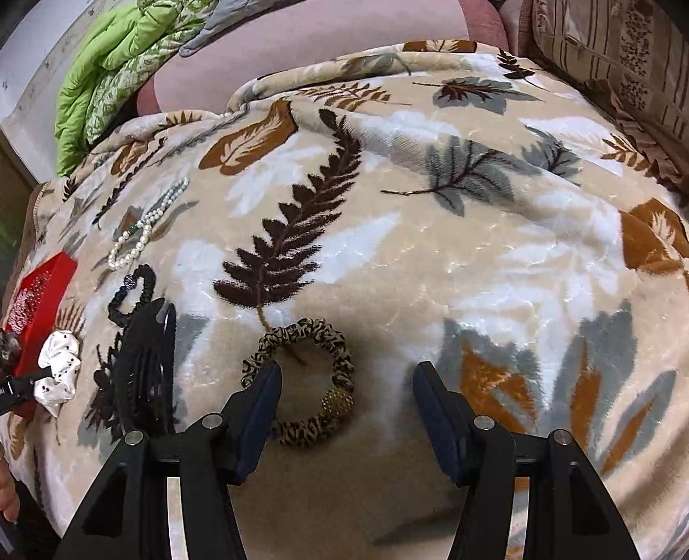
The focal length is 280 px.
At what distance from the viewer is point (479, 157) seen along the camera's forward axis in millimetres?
154

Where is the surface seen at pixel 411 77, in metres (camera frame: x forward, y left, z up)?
(0.307, -0.091, 0.278)

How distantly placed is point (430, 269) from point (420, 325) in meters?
0.034

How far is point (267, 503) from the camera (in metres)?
0.095

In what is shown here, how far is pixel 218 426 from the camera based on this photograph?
0.071 meters

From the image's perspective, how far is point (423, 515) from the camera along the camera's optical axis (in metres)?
0.082

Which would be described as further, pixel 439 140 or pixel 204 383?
pixel 439 140

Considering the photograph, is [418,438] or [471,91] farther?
[471,91]

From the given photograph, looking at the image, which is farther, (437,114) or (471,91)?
(471,91)

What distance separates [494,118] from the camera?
0.715 feet

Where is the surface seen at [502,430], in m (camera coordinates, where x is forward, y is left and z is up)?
(0.066, -0.048, -0.045)

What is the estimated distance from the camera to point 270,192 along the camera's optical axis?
22.3 centimetres

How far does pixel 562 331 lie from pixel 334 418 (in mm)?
115

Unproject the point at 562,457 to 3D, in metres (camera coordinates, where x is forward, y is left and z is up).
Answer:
(0.049, -0.062, -0.049)

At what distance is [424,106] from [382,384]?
271mm

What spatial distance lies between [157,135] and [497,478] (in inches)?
26.47

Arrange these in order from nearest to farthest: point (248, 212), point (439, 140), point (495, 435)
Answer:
point (495, 435) → point (439, 140) → point (248, 212)

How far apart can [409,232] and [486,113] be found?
18.7 centimetres

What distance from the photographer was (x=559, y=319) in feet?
0.354

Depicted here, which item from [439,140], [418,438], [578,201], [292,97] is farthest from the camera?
[292,97]

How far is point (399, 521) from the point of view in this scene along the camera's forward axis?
0.082 meters

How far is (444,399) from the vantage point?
0.086 metres

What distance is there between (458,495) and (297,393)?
0.288 ft
